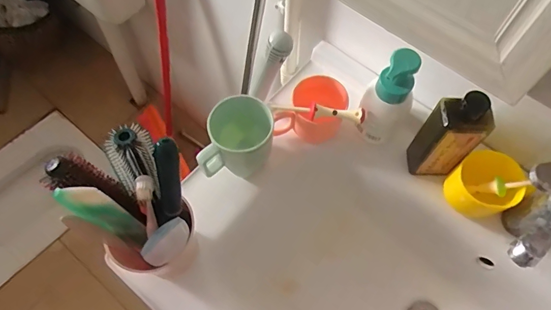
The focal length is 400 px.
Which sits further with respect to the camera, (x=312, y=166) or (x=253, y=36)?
(x=253, y=36)

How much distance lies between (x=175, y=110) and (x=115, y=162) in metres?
0.99

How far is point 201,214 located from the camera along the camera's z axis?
59.2 cm

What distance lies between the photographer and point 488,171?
509 mm

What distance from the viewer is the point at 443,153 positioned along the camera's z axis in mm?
515

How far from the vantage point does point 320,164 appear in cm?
62.3

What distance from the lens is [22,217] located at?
4.485ft

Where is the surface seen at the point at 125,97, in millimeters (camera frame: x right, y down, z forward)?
(-580, -223, 1560)

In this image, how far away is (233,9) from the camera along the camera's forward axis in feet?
3.29

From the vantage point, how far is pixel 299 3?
2.125 ft

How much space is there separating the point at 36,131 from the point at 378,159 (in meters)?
1.28

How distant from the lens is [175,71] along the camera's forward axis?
45.80 inches

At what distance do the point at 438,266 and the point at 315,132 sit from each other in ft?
1.00

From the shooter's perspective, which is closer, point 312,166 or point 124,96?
point 312,166

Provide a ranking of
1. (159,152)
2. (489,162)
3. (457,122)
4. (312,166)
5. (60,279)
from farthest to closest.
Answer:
(60,279) → (312,166) → (489,162) → (457,122) → (159,152)

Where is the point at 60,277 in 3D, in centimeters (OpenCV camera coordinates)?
(-76.9, 43.9, 145.7)

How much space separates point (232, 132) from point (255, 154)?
0.05m

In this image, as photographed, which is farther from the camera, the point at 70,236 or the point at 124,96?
the point at 124,96

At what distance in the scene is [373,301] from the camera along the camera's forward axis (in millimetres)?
672

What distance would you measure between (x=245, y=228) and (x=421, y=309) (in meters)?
0.32

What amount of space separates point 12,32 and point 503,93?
1496 millimetres

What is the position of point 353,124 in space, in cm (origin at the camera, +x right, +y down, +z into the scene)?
(12.0, -4.6, 60.3)

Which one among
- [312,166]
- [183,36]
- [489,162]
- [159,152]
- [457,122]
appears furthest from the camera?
[183,36]
